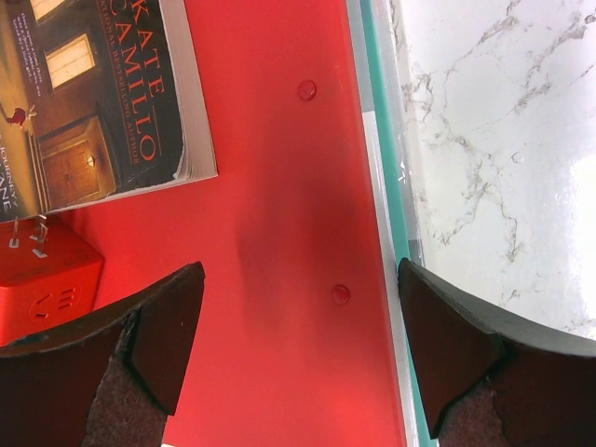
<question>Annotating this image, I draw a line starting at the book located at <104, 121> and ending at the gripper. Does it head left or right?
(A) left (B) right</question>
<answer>B</answer>
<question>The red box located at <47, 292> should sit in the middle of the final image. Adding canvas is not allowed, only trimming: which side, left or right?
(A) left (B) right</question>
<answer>B</answer>
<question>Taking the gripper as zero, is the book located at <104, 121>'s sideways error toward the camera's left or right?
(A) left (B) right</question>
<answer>A</answer>
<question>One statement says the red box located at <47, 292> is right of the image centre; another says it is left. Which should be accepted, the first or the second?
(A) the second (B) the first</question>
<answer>A</answer>
